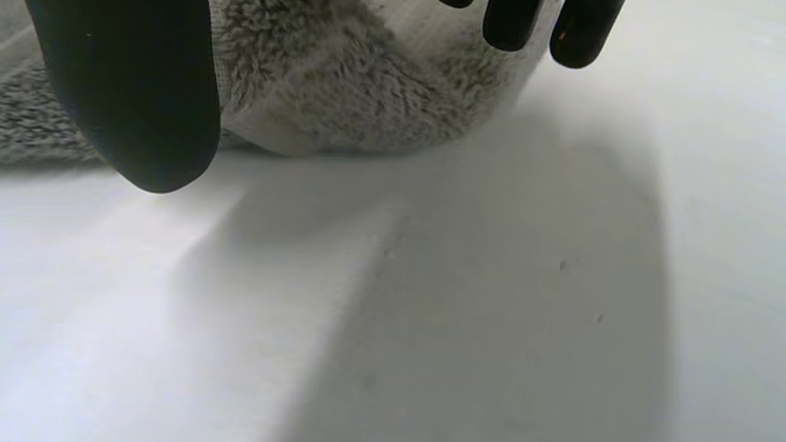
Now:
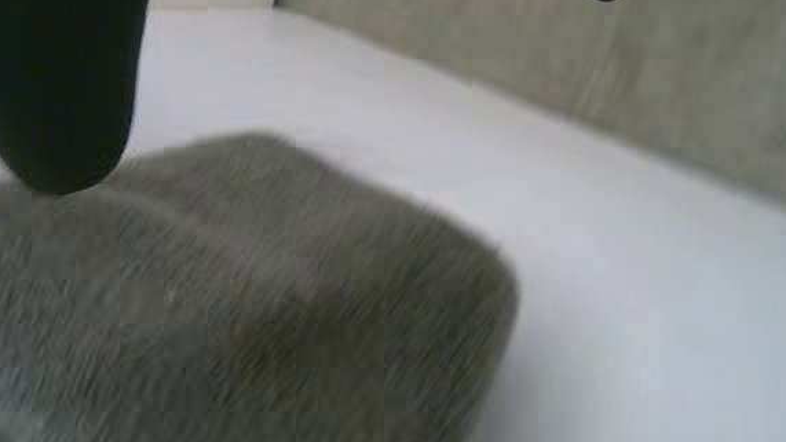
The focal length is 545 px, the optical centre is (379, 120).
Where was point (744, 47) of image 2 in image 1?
out of view
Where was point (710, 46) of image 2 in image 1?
out of view
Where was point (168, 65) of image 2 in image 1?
out of view
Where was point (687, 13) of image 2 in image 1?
out of view
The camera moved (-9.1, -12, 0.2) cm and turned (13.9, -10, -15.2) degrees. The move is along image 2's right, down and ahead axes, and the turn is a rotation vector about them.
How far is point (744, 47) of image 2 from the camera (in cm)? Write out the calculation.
In image 1: out of view, so can't triangulate
Depth ≈ 57.1 cm
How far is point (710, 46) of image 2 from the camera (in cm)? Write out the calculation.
In image 1: out of view, so can't triangulate
Depth ≈ 59.0 cm
